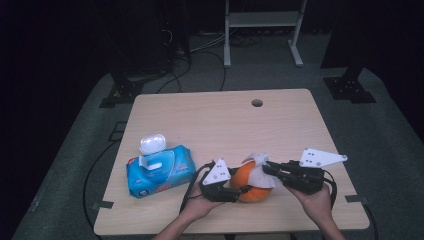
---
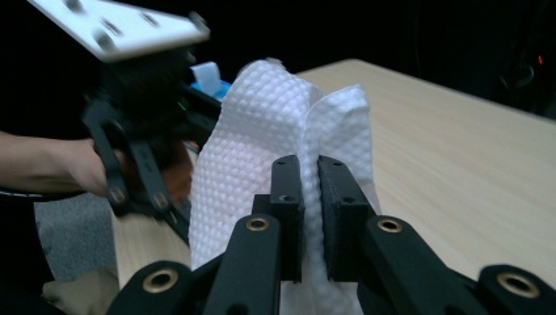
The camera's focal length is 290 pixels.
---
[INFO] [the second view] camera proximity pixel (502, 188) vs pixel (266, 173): pixel (266, 173)
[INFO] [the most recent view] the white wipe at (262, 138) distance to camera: 119 millimetres
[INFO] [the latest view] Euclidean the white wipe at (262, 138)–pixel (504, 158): 386 millimetres
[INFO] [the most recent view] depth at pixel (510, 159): 361 millimetres
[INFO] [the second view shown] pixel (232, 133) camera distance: 124 millimetres
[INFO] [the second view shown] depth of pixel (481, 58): 1415 millimetres
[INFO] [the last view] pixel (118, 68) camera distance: 161 millimetres
